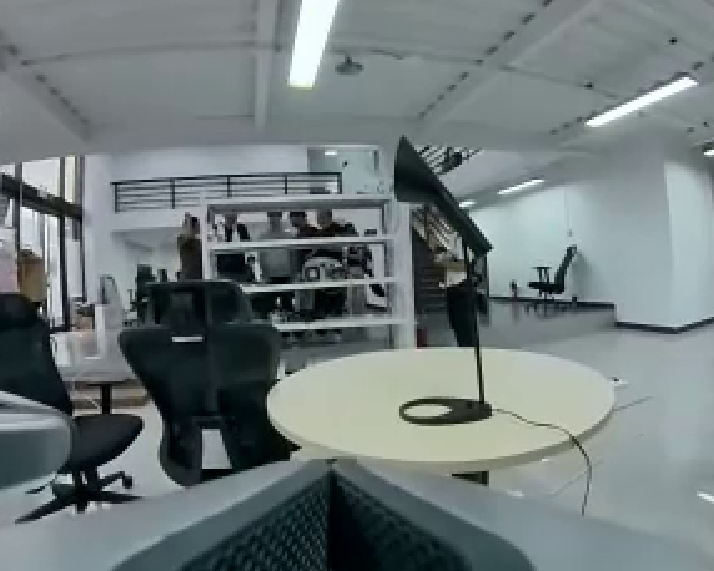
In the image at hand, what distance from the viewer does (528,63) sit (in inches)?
120.63

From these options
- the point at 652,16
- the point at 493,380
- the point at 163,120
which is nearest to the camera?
the point at 493,380

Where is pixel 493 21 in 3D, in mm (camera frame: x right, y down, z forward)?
(1063, -2005, 2469)

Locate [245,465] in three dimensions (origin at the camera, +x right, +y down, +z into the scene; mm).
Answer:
(-394, 653, 1274)

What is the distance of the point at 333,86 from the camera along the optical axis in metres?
3.433

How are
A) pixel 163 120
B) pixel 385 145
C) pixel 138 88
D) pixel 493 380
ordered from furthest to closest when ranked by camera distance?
pixel 385 145 > pixel 163 120 > pixel 138 88 > pixel 493 380

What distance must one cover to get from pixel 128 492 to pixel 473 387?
6.563 feet

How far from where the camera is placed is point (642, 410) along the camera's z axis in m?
2.469

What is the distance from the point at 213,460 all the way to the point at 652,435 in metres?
2.612

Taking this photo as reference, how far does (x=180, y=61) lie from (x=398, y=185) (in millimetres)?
2840

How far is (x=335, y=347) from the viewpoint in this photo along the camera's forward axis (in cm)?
443.3

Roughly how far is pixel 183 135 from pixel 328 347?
9.658 ft

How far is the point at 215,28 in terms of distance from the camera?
7.545 ft

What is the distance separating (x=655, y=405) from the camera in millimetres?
2499

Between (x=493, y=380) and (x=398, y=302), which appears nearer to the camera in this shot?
(x=493, y=380)

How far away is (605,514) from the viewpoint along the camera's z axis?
1466 millimetres

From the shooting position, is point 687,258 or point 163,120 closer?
point 163,120

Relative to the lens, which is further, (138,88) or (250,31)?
(138,88)

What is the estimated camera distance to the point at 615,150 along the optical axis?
4.885m

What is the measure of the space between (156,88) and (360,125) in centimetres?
228.5

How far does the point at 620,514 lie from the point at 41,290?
22.208 ft

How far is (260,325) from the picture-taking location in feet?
3.733

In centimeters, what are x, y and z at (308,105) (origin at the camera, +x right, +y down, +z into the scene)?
(-51.2, -193.3, 381.5)
